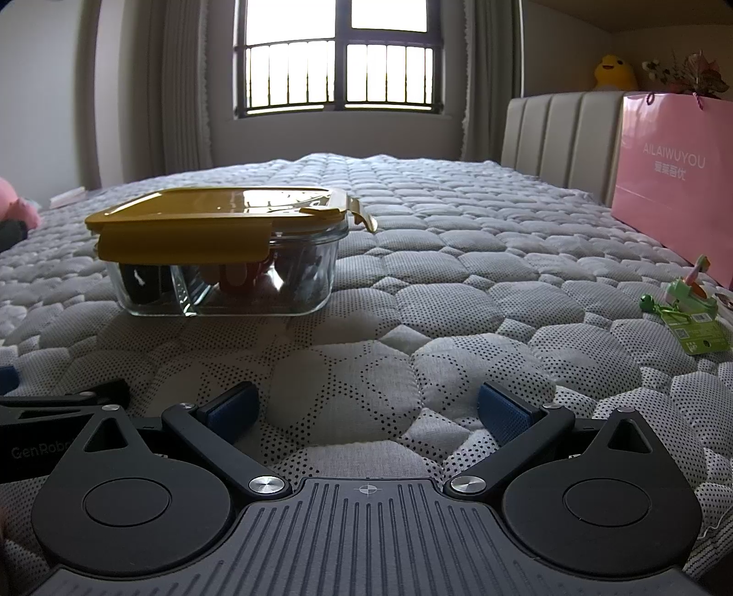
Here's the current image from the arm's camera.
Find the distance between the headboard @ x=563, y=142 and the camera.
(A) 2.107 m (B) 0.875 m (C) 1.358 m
B
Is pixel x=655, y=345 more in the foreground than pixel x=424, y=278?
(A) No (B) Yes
B
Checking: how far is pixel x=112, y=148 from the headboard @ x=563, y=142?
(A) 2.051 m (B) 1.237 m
A
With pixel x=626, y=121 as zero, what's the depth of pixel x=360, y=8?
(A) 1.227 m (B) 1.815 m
A
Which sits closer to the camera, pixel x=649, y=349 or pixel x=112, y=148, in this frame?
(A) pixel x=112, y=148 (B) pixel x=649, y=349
B
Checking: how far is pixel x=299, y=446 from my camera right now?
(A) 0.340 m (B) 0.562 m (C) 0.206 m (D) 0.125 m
D
